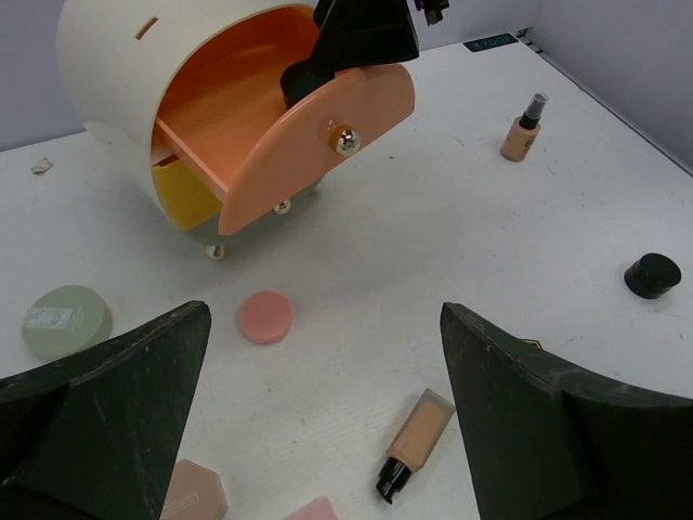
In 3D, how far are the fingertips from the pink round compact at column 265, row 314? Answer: Roughly 30.4 centimeters.
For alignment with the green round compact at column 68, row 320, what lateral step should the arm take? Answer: Roughly 26.1 centimeters to the left for the green round compact at column 68, row 320.
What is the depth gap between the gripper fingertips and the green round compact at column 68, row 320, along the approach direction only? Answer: About 13.7 centimeters, forward only.
